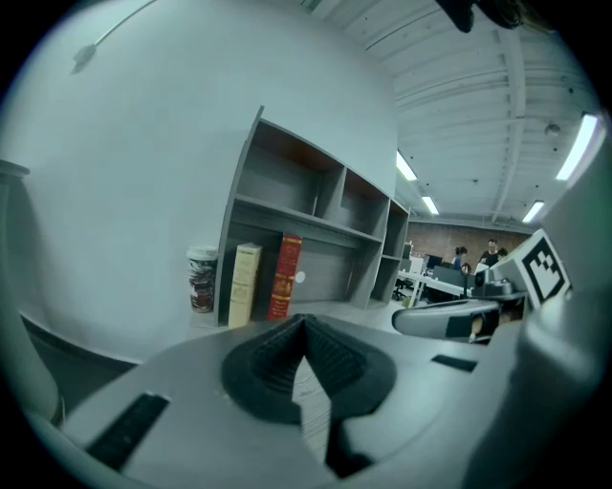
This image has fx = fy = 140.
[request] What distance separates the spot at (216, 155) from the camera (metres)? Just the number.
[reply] 0.357
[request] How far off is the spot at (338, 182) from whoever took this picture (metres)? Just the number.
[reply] 0.460
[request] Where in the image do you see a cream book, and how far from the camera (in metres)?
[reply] (244, 285), 0.322 m
